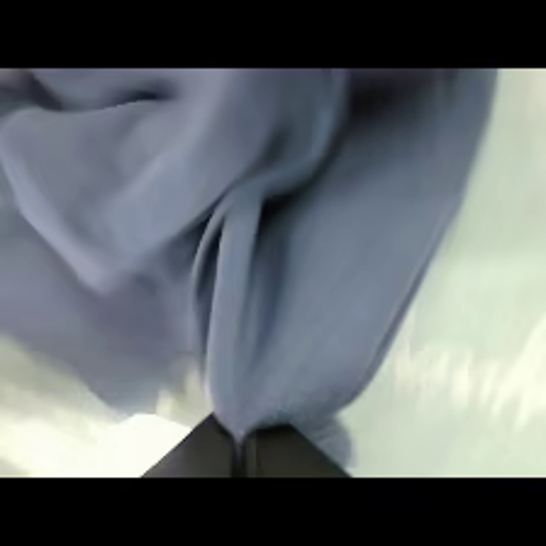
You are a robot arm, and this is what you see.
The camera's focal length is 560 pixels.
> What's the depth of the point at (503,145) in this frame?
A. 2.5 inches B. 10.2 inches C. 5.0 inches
B
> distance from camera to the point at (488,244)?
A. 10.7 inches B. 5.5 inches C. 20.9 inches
A
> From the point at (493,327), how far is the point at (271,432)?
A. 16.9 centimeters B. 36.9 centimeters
A
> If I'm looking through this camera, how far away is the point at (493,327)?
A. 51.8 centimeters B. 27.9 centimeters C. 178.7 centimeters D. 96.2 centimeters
B
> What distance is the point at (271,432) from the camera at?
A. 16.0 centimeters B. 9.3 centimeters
A
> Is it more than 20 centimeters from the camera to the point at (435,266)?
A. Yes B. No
A
